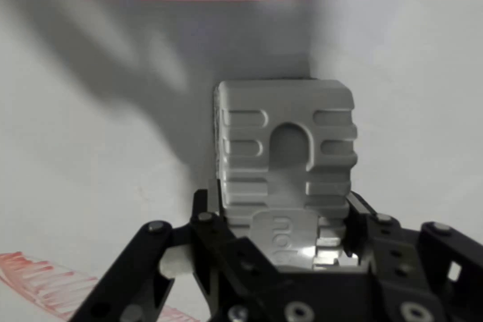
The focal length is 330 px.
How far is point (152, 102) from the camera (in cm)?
16.9
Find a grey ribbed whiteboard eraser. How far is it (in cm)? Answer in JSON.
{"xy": [285, 130], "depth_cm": 13.5}
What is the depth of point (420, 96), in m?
0.178
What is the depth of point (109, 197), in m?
0.197
